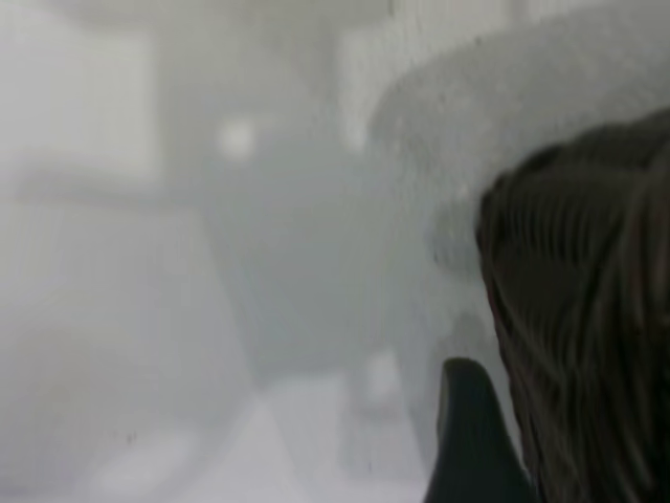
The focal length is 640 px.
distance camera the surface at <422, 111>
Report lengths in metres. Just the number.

0.189

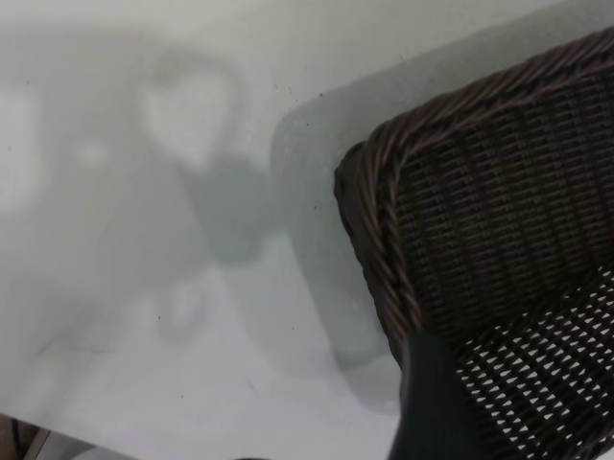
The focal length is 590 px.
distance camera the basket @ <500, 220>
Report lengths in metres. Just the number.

0.365

